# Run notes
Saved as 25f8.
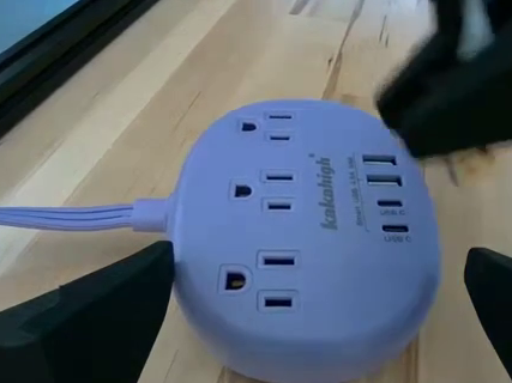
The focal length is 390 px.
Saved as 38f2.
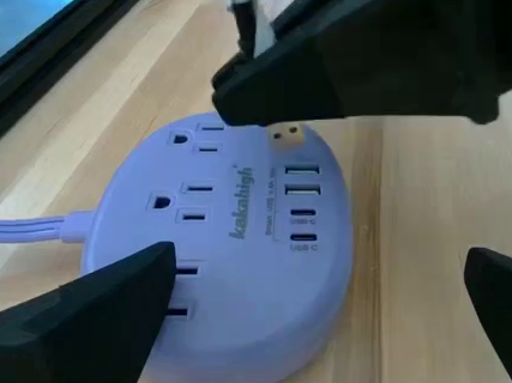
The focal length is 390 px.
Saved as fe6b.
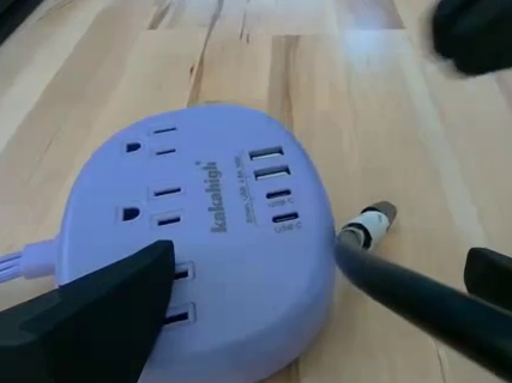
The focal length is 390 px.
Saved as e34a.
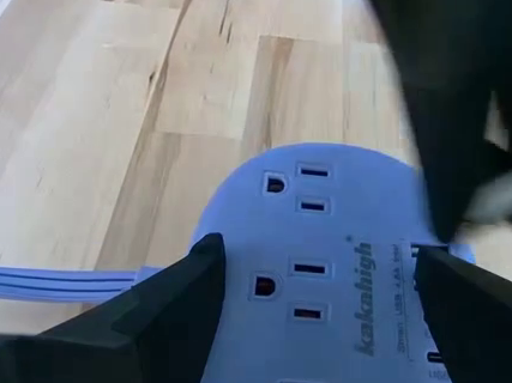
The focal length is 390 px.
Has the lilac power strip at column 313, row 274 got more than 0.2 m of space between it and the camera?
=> No.
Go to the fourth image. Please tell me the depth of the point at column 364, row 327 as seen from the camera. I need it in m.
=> 0.097
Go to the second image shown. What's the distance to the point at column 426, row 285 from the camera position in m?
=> 0.135
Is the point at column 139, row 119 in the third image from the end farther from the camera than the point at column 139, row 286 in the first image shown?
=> Yes.
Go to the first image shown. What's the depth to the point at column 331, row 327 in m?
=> 0.098
